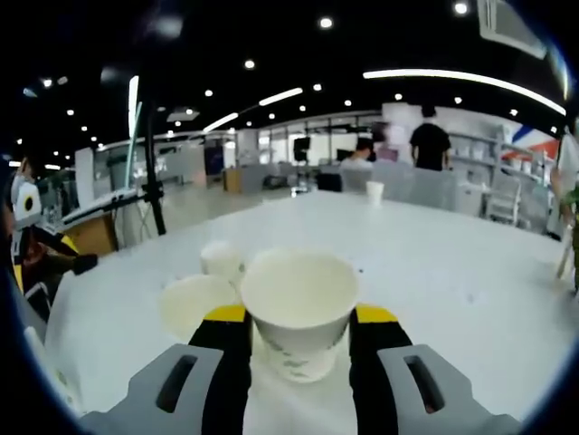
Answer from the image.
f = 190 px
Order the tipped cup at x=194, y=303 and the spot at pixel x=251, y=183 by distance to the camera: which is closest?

The tipped cup at x=194, y=303

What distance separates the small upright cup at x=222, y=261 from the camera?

0.20 metres

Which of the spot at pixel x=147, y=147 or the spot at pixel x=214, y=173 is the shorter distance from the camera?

The spot at pixel x=147, y=147

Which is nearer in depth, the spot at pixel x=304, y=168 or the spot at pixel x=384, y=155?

The spot at pixel x=384, y=155

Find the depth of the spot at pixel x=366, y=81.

3.16 metres

